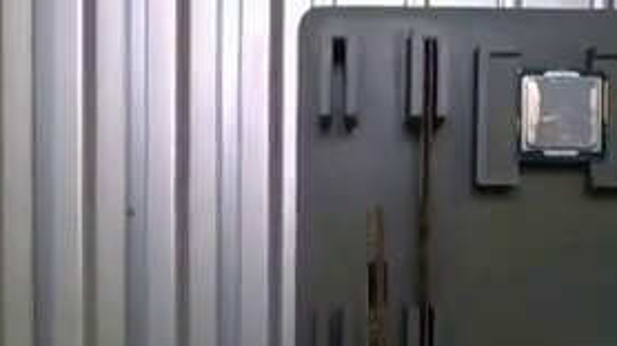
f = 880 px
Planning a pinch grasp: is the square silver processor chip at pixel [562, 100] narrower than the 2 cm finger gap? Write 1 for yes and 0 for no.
0

